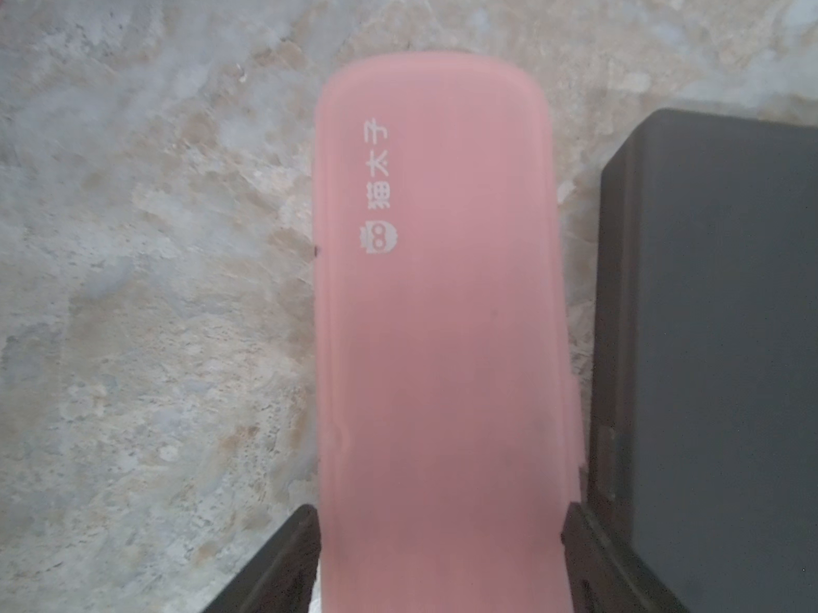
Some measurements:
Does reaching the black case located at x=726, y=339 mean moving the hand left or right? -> right
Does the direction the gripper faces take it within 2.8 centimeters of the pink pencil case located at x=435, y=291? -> no
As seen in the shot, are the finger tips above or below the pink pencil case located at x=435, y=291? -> below
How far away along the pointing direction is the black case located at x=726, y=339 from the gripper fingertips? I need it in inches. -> 0.9 inches
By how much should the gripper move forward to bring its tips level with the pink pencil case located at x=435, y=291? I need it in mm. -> 33 millimeters
